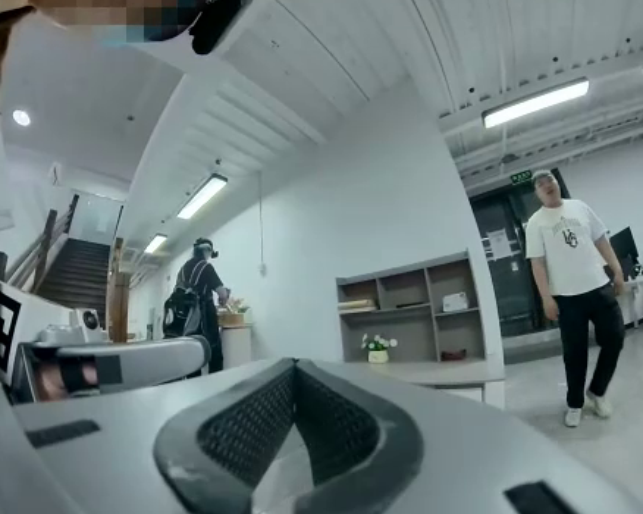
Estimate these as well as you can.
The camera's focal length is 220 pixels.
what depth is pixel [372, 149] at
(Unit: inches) 71.4 in
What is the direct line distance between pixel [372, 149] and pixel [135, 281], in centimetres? 632.9 cm
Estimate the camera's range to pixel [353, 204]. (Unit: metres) 1.850 m
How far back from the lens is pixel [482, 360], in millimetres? 1014 mm
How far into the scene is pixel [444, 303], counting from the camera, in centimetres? 123.8 cm
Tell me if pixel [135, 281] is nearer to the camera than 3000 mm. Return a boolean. false
